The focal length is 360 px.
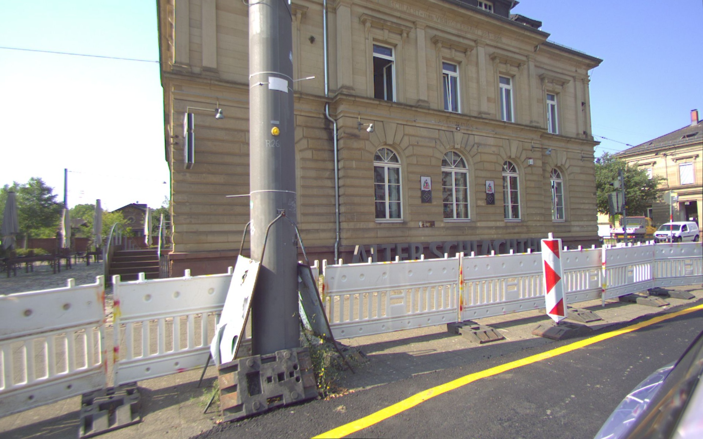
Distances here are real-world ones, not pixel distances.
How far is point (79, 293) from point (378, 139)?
9.76 meters

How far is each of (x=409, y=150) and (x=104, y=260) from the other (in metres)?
10.3

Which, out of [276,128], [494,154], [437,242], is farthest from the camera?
[494,154]

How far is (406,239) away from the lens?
527 inches

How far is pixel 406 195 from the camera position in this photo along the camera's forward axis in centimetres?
1361

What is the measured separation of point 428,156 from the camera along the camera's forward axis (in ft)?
46.0

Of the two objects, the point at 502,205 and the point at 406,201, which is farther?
the point at 502,205

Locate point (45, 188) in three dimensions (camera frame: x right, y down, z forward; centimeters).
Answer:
(-3101, -268, 3742)

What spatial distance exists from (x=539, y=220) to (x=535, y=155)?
2897 millimetres

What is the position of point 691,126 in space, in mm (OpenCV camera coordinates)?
(38270, -9574, 40390)

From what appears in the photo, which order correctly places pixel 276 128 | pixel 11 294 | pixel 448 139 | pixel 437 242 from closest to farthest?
1. pixel 276 128
2. pixel 11 294
3. pixel 437 242
4. pixel 448 139

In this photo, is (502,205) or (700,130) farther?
(700,130)

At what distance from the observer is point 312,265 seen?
1214cm

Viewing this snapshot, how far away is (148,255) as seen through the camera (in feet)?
36.9

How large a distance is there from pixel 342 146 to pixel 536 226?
397 inches

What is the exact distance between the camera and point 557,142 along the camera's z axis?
18317mm

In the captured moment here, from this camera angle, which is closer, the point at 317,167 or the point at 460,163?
the point at 317,167

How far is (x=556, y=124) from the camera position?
19.4 m

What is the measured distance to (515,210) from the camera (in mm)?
16950

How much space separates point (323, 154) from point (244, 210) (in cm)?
328

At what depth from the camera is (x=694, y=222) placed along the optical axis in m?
30.8

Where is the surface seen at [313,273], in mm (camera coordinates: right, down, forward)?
(-1064, 1802, 11631)

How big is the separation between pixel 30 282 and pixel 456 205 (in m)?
16.1
